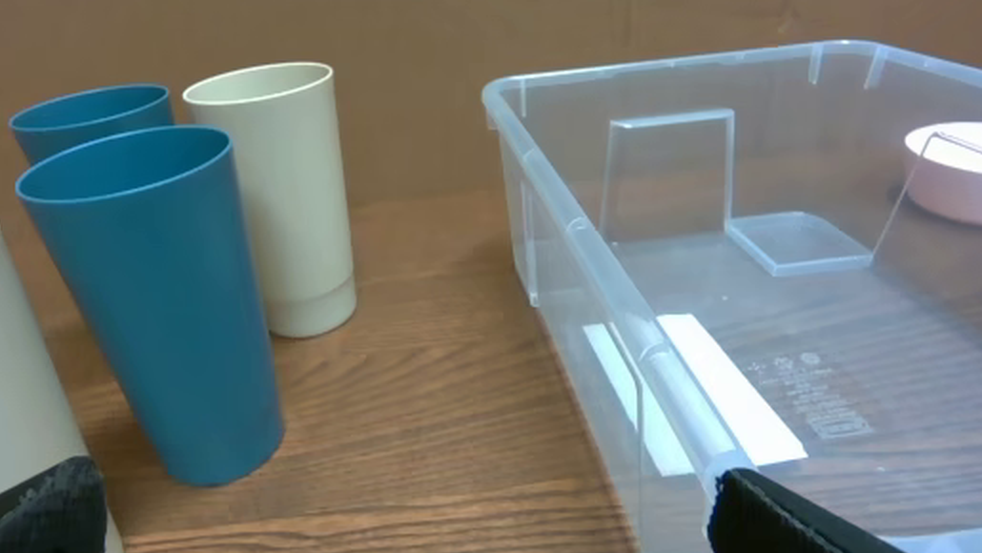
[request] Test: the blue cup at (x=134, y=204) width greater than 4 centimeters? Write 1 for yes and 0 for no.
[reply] 1
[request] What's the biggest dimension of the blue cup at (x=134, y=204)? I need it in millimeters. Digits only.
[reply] 178
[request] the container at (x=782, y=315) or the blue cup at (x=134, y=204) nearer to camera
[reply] blue cup
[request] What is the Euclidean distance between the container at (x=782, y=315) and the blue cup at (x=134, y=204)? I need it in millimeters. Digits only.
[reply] 372
